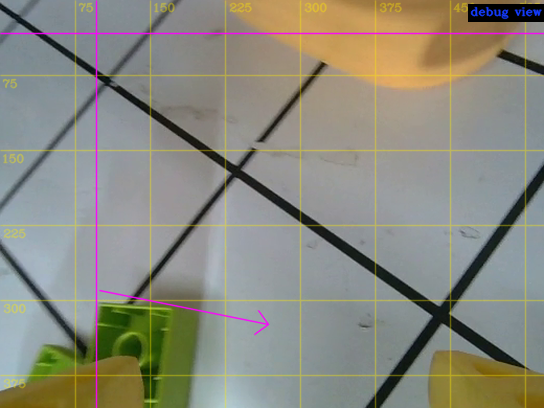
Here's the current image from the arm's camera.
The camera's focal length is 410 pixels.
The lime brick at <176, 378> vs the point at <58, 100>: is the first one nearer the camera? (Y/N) Y
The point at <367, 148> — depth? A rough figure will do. approximately 17 cm
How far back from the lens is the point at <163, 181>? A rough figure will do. approximately 19 cm
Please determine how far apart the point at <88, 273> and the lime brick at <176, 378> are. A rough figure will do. approximately 7 cm
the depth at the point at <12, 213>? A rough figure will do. approximately 21 cm
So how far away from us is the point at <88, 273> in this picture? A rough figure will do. approximately 19 cm
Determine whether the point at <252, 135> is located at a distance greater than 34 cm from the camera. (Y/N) N
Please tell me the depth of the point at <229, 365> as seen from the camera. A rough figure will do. approximately 15 cm
